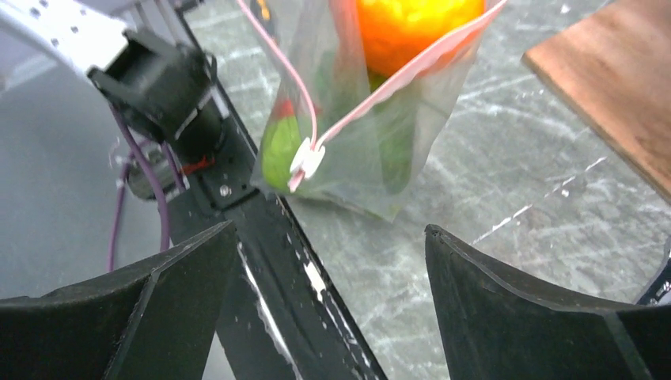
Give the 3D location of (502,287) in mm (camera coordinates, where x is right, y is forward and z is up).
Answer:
(38, 80, -23)

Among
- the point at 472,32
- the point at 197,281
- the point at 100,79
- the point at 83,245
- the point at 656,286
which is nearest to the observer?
the point at 197,281

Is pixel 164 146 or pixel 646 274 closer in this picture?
pixel 646 274

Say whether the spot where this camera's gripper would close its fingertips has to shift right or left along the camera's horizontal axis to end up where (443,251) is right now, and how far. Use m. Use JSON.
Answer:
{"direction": "right", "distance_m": 0.042}

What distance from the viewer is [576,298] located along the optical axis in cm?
7.4

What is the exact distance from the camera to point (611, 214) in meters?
0.343

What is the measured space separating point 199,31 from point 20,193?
0.318 m

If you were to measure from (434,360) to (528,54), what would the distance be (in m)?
0.362

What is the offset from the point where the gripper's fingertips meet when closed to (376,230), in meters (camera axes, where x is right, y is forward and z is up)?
(0.042, 0.215, -0.026)

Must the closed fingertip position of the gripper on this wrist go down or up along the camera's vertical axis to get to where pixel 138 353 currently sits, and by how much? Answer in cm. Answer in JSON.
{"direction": "down", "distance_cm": 2.0}

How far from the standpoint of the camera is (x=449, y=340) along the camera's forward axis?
11.6 centimetres

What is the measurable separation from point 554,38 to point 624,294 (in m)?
0.298

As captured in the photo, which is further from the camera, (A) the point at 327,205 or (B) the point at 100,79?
(A) the point at 327,205

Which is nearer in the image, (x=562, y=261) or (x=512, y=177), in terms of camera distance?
(x=562, y=261)

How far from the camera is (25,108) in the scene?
1.576 feet

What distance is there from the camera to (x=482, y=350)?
8.8 centimetres

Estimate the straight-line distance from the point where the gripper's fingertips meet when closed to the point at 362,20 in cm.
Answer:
10.5

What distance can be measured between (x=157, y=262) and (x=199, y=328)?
31 mm

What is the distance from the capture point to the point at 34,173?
438 mm

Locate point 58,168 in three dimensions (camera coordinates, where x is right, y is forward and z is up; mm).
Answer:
(-365, 437, 26)

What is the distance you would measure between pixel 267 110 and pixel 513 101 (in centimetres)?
30.0

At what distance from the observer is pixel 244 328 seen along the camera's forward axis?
1.113 feet

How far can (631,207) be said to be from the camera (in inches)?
13.51

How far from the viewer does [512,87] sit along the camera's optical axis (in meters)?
0.409

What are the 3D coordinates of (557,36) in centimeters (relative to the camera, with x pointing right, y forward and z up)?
(26.3, 41.4, 18.5)

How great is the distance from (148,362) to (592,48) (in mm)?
513

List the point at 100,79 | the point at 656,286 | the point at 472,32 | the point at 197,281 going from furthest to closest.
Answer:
the point at 656,286
the point at 100,79
the point at 472,32
the point at 197,281
